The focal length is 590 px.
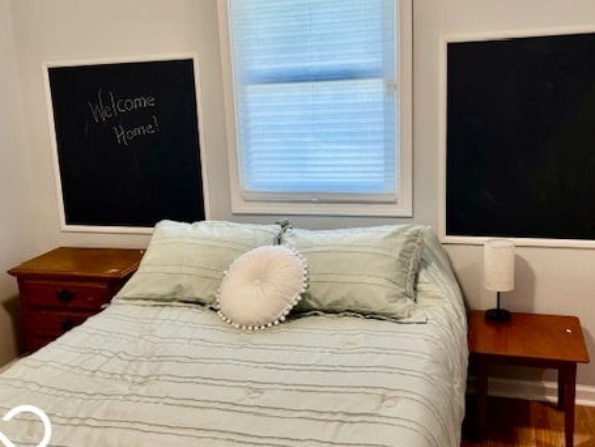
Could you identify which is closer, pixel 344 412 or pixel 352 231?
pixel 344 412

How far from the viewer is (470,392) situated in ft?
9.22

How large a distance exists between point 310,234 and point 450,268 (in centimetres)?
68

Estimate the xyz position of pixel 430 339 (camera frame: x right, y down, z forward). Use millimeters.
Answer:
(466, 404, 2059)

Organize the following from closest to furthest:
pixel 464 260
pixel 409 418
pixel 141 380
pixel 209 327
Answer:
pixel 409 418
pixel 141 380
pixel 209 327
pixel 464 260

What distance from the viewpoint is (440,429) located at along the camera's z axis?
1.63 meters

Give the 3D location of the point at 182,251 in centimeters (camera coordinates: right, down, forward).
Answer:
(-50, 12, 257)

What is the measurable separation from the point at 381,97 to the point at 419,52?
0.26 m

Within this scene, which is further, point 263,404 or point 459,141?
point 459,141

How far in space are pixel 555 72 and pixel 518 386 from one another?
144 centimetres

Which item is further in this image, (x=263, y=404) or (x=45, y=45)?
(x=45, y=45)

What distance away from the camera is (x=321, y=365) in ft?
6.26

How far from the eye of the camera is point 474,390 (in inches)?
111

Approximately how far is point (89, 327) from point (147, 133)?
1161 mm

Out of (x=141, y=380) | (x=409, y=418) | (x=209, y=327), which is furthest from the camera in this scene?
(x=209, y=327)

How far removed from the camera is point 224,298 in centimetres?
231

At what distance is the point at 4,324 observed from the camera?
3.21m

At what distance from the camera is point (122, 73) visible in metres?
3.03

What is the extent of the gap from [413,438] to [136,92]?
227 centimetres

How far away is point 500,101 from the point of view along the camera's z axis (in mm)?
2548

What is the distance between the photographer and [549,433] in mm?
2511

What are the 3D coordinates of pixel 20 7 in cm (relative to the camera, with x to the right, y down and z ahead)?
(-151, -118, 315)

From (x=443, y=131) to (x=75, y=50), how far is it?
1.98m
